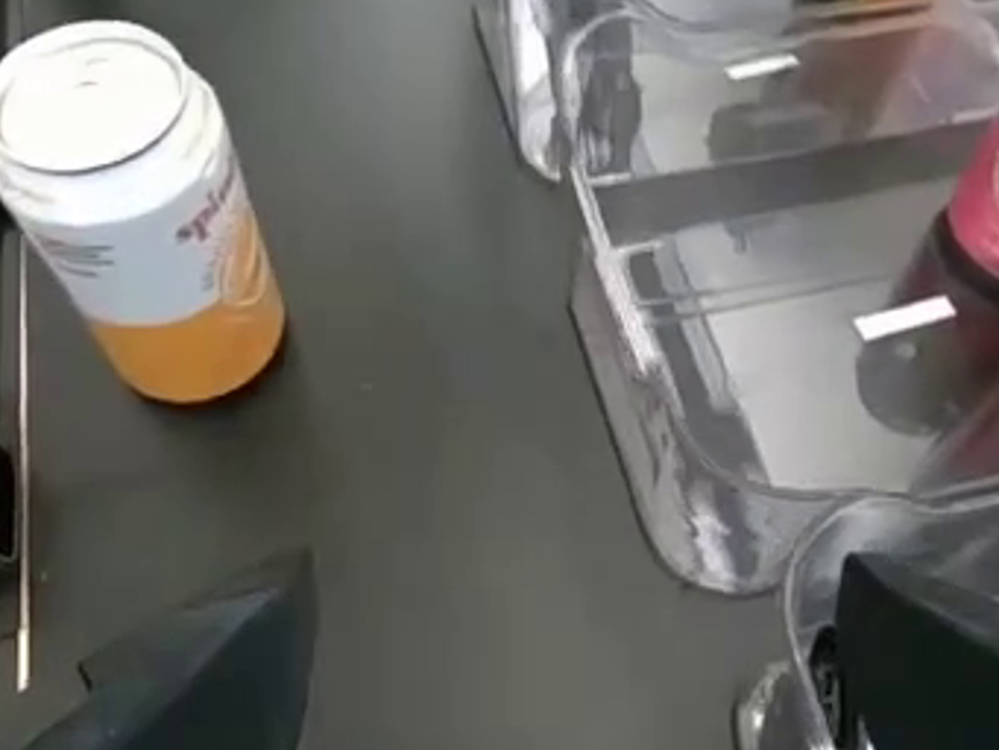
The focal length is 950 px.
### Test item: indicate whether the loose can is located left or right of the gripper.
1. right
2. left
2

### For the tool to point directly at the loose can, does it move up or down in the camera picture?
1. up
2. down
1

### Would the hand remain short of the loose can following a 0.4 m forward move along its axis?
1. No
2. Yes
1

